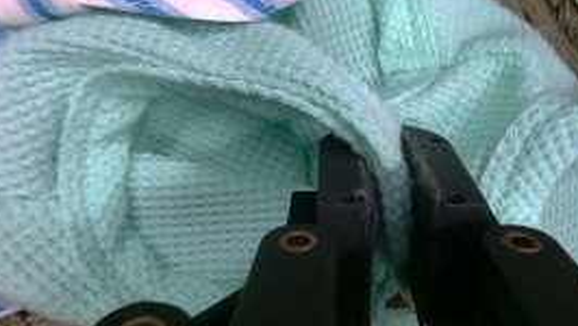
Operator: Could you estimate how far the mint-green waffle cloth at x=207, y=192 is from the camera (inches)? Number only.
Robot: 4.0
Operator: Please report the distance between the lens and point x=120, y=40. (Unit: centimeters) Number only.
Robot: 9.1
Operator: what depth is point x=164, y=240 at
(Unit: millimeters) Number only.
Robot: 102
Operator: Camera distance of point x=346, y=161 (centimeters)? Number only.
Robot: 8.7
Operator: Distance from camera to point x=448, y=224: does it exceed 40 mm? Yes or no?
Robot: yes
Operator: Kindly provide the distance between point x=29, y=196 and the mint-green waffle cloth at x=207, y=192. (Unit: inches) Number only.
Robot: 1.3
